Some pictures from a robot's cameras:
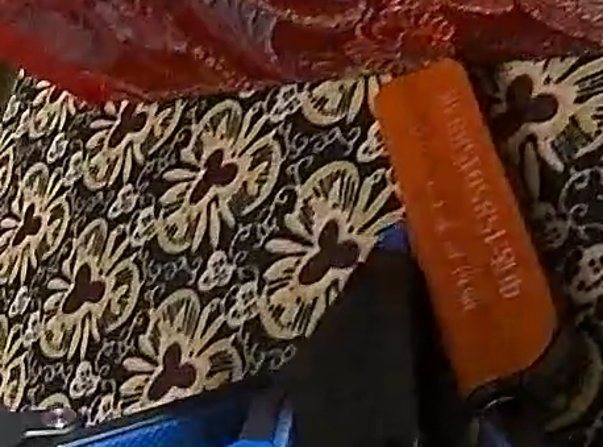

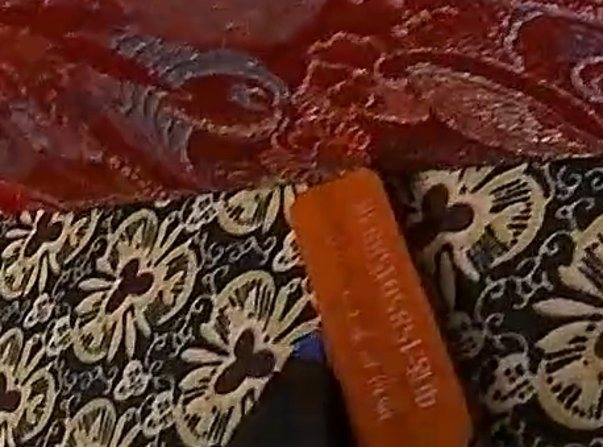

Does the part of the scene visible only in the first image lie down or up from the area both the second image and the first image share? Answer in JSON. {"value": "down"}
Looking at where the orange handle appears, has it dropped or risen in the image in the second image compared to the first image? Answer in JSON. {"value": "dropped"}
